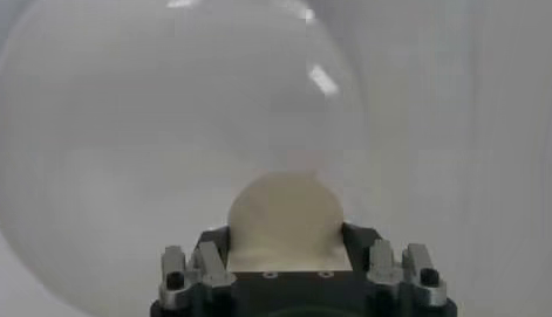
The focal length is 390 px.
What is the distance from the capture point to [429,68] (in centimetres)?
41.9

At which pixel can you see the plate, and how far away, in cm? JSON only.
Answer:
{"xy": [106, 136], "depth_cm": 30.2}

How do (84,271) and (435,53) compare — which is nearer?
(84,271)

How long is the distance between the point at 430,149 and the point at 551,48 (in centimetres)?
17.6

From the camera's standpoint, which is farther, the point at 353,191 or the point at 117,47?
the point at 353,191

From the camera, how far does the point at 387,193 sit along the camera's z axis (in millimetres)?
418

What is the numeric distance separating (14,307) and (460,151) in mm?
459

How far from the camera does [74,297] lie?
1.000 feet

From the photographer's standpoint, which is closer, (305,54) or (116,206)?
(116,206)

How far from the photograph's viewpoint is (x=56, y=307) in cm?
30.7

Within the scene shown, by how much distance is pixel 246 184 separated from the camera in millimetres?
352

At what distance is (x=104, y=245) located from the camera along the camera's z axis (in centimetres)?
31.2

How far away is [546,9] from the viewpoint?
420mm

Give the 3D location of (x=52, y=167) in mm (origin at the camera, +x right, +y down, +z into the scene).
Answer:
(-169, 7, 288)

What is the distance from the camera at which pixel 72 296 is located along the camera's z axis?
0.304 m

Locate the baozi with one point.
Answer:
[286, 221]

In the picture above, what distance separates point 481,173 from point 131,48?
403 millimetres

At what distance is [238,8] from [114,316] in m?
0.276

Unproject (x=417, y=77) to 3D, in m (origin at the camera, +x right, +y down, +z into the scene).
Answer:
(0.153, -0.087, 0.414)
